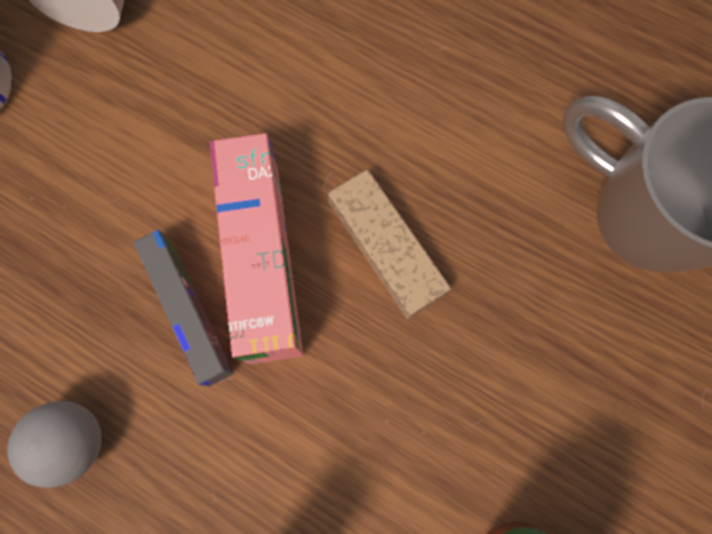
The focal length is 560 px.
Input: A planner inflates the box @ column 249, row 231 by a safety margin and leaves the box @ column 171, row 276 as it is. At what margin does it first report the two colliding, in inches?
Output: 0.4
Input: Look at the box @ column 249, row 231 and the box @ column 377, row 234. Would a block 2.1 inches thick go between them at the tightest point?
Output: no
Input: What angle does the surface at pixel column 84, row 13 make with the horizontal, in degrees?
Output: 90
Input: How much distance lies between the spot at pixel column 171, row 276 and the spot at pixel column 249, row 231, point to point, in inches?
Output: 2.0
